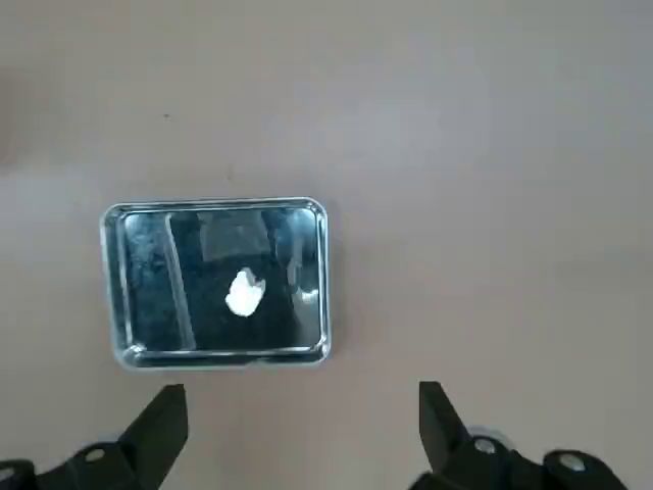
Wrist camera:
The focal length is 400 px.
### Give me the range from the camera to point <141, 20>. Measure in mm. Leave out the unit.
447

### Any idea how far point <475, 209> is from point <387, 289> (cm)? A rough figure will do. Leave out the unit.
14

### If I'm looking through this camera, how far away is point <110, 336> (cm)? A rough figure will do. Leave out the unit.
50

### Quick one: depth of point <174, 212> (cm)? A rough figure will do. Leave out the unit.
47

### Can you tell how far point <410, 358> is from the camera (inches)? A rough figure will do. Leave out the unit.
20

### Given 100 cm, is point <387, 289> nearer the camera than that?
Yep

